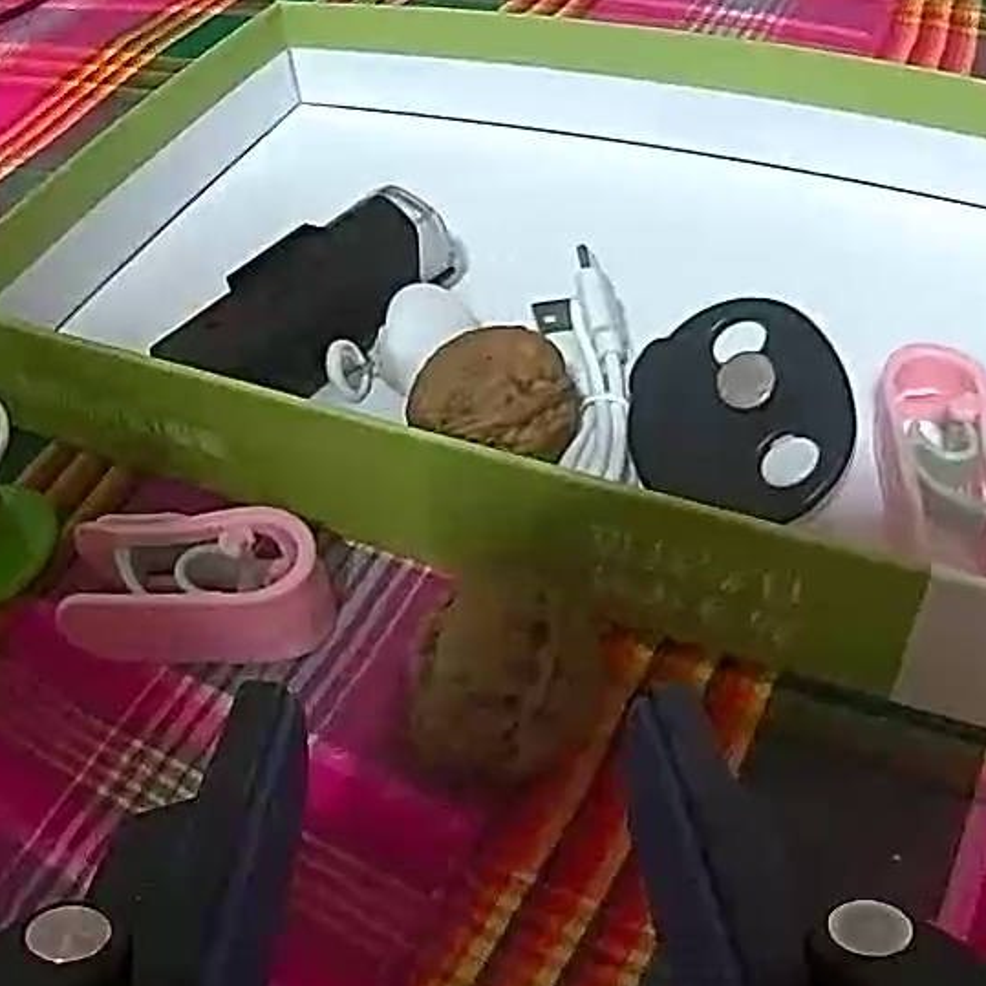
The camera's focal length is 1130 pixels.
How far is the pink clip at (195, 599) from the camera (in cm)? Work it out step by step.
True size: about 2.6 cm
Edges: (195, 514), (195, 663)
Apparent size = 663 - 514 = 149 px
Depth = focal length * true size / apparent size = 1130 * 2.6 / 149 = 19.7 cm
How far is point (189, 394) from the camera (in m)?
0.19
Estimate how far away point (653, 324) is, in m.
0.24
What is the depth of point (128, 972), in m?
0.07
